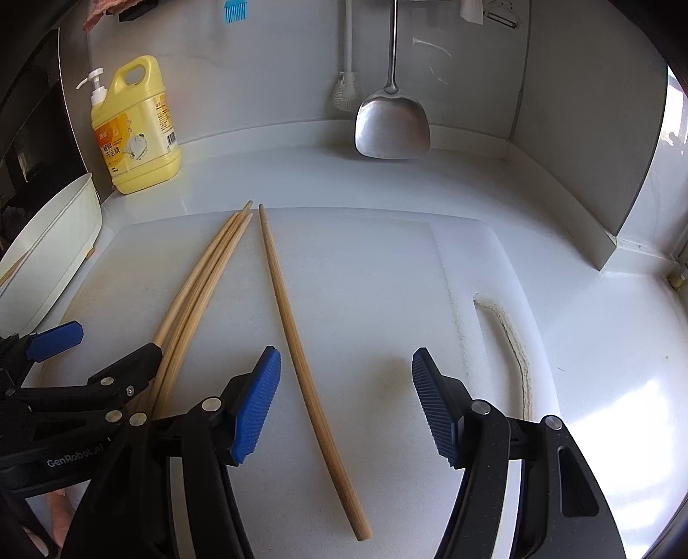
Operator: Checking: how far is point [153, 251] from the single chopstick at pixel [300, 357]?
A. 8.9cm B. 17.4cm C. 2.4cm D. 4.6cm
Robot: B
Operator: How much distance separates the camera from the single chopstick at pixel [300, 357]?
A. 21.0cm B. 12.8cm
Robot: B
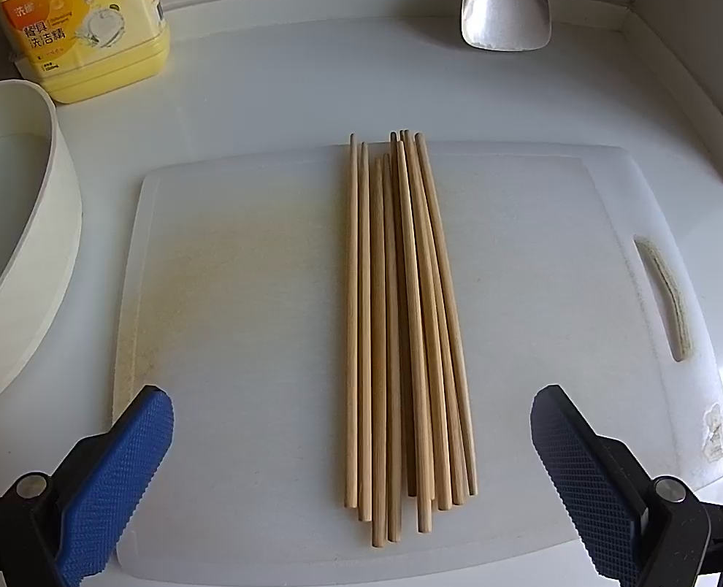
Operator: Checking: how far is point [692, 477] from the white cutting board at pixel [241, 364]?
A. 54.0cm B. 29.0cm
Robot: B
Operator: How much distance separates the camera from point [521, 433]?
A. 42.6cm B. 22.6cm
Robot: B
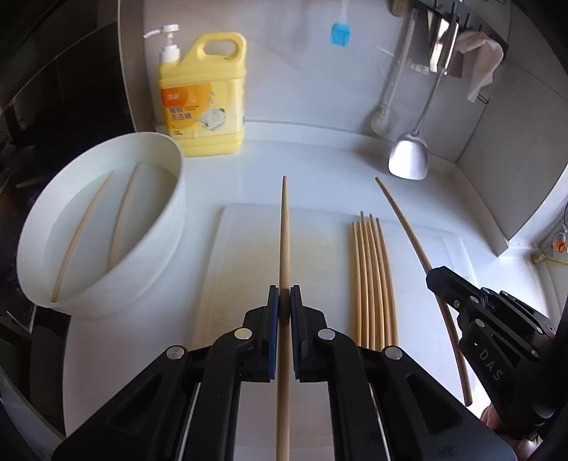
Operator: Checking: how far is the wooden chopstick at pixel [284, 233] from the white bowl at pixel [159, 248]?
A. 12.0cm B. 17.8cm
Robot: A
Operator: How much distance separates the camera from the white bowl at pixel [159, 248]?
A. 18.2cm B. 12.2cm C. 27.2cm D. 8.2cm
Robot: A
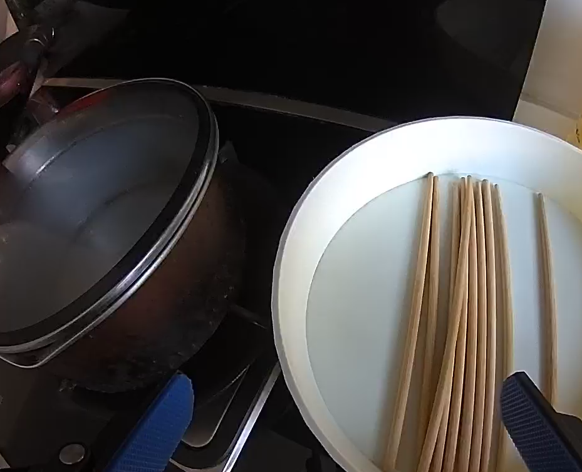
Operator: Checking: how far is the lidded dark pot at pixel [91, 236] from point [549, 100]?
A. 46.4cm B. 73.0cm
Robot: A
Operator: How much distance separates the camera from point [324, 232]?
A. 28.0cm B. 50.9cm
Robot: A
